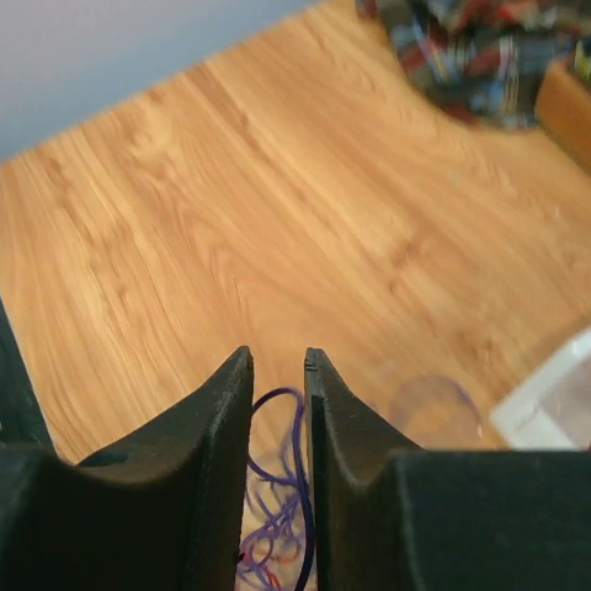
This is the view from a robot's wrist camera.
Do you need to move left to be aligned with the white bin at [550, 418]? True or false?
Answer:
False.
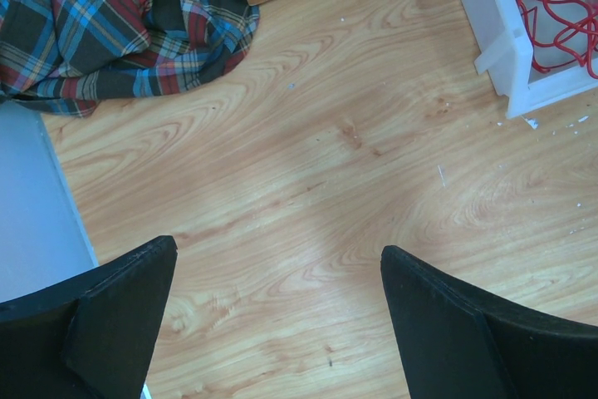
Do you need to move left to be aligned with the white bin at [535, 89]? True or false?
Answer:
False.
